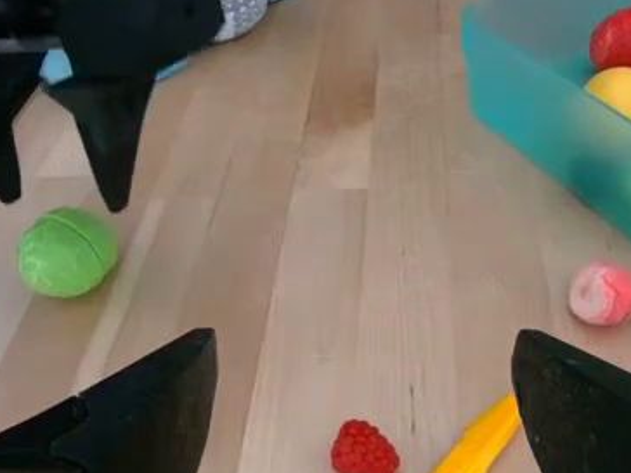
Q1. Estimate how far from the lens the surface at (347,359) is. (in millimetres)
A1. That's 263 millimetres.

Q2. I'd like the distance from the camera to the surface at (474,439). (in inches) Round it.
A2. Around 9 inches.

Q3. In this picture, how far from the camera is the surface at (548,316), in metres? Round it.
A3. About 0.27 metres.

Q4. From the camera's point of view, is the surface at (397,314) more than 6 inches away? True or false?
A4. true

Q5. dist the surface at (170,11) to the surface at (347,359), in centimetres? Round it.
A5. My estimate is 17 centimetres.

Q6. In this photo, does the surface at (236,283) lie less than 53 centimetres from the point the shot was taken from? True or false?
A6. true

